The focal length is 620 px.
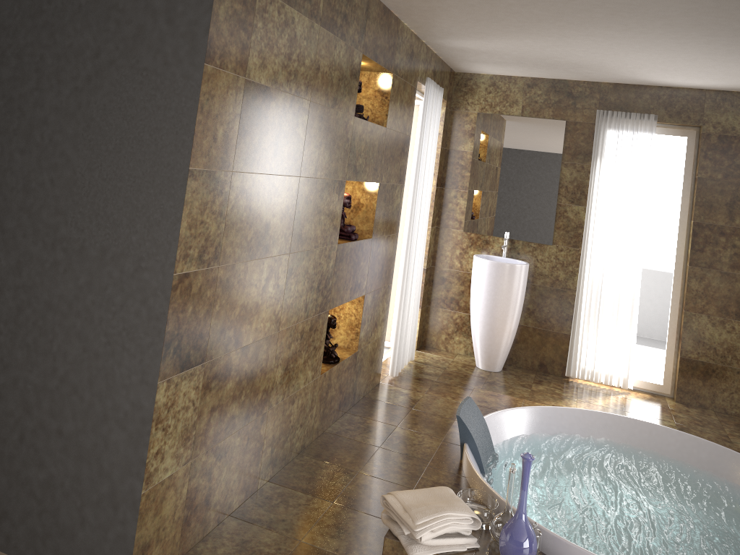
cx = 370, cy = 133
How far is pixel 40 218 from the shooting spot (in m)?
2.29

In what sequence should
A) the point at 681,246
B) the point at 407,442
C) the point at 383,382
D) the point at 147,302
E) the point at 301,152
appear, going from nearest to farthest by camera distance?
the point at 147,302
the point at 301,152
the point at 407,442
the point at 383,382
the point at 681,246

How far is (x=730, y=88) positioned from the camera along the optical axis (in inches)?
193

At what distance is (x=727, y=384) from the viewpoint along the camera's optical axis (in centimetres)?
481

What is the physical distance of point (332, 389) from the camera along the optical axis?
11.8 ft

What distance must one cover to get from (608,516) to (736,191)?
304 cm

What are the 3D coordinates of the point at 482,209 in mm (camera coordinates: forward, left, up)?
(5543, -997, -669)

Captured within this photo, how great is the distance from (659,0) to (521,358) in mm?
3434

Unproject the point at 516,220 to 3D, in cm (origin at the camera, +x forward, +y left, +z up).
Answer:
(544, -127, -76)

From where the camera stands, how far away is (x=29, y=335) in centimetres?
225

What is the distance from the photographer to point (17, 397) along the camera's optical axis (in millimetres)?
2246

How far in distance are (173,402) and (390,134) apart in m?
2.33

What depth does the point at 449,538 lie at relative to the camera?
2.34 meters

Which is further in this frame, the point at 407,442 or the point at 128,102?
the point at 407,442

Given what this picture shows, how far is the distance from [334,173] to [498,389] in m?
2.48

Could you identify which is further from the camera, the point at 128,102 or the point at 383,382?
the point at 383,382

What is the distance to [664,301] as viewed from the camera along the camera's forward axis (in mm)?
7305

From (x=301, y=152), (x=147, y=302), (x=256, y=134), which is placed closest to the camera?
(x=147, y=302)

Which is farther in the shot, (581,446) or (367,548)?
(581,446)

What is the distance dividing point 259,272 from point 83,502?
3.23 ft

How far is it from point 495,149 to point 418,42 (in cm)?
152

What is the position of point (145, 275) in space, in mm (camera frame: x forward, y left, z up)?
(2118, 761, -481)

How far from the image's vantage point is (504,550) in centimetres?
226
